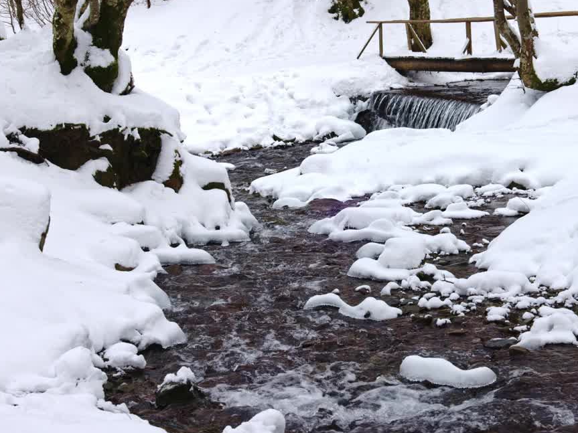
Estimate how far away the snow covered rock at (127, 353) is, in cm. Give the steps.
Edge pixels: (103, 357), (143, 356)
True size ≈ 25.2 cm
Apparent size = √((143 - 103)² + (357 - 356)²) = 40 px
Focal length ≈ 750 px
Distance = focal length · true size / apparent size = 750 · 25.2 / 40 = 472.5 cm
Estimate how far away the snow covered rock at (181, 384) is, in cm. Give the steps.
Edge pixels: (155, 405), (200, 390)
True size ≈ 27.1 cm
Apparent size = √((200 - 155)² + (405 - 390)²) = 47 px
Distance = focal length · true size / apparent size = 750 · 27.1 / 47 = 432.4 cm
